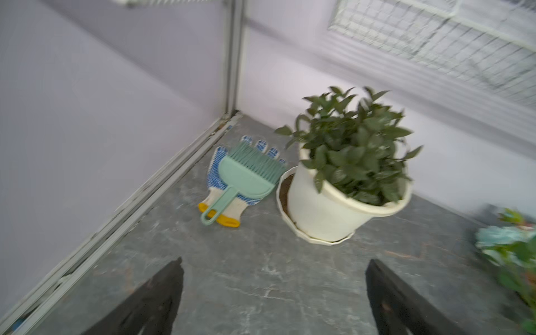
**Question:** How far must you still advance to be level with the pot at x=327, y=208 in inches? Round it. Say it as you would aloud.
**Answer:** six inches

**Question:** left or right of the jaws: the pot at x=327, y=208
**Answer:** right

